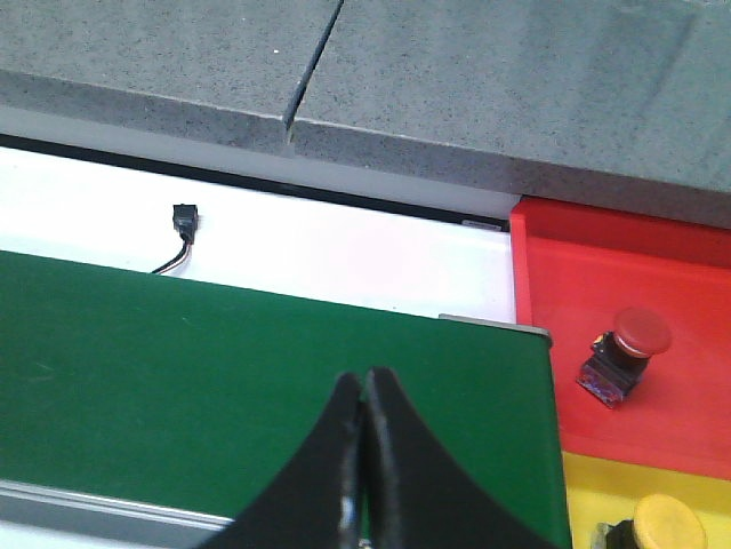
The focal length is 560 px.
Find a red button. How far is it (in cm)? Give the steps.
Location: (643, 334)
Edges: (615, 332), (669, 332)
Size in pixels = 669 - 615 = 54 px
Physical size ≈ 3.7 cm
Depth = focal length * physical size / size in pixels = 560 * 3.7 / 54 = 38.4 cm
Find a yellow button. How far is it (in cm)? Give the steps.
Location: (666, 525)
Edges: (634, 521), (699, 521)
Size in pixels = 699 - 634 = 65 px
Physical size ≈ 3.6 cm
Depth = focal length * physical size / size in pixels = 560 * 3.6 / 65 = 31.0 cm
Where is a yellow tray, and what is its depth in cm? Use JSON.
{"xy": [605, 488], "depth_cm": 38.1}
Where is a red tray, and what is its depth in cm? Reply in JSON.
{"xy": [587, 263], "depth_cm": 53.2}
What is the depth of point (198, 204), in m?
0.54
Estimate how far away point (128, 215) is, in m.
0.52
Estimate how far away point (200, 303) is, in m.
0.38
